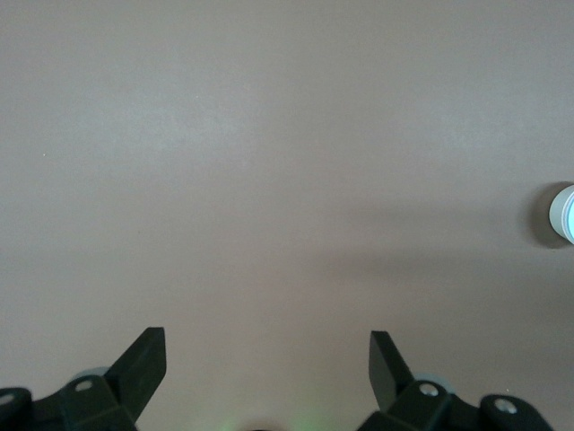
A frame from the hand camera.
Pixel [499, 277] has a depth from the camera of 63.0 cm.
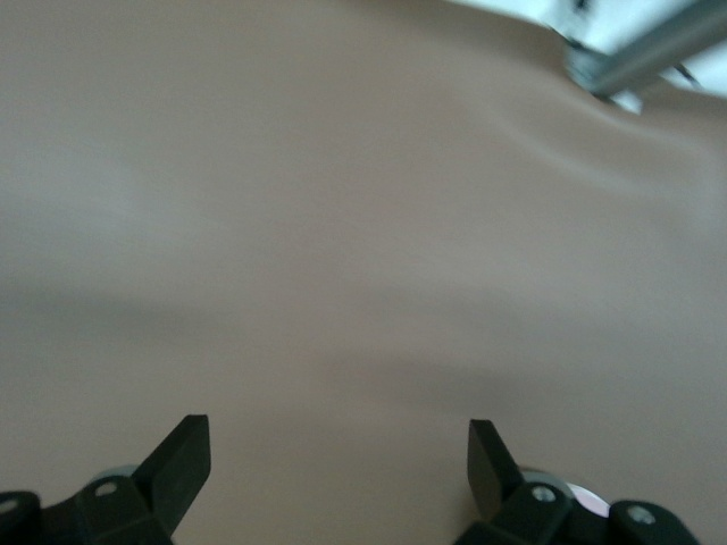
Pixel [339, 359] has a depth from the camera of 42.3 cm.
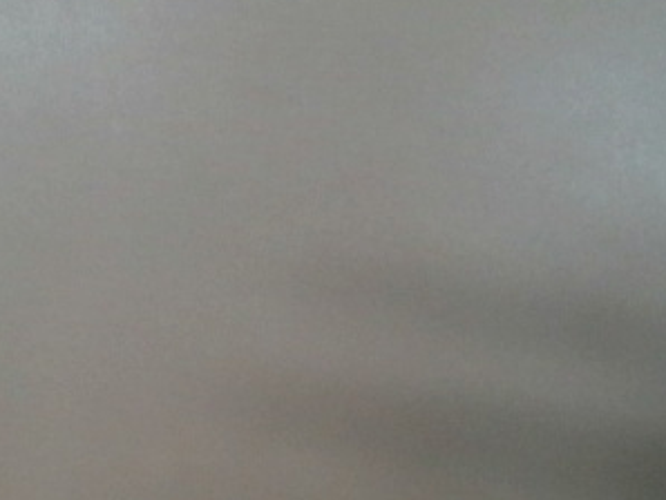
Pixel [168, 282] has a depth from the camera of 59.9 cm.
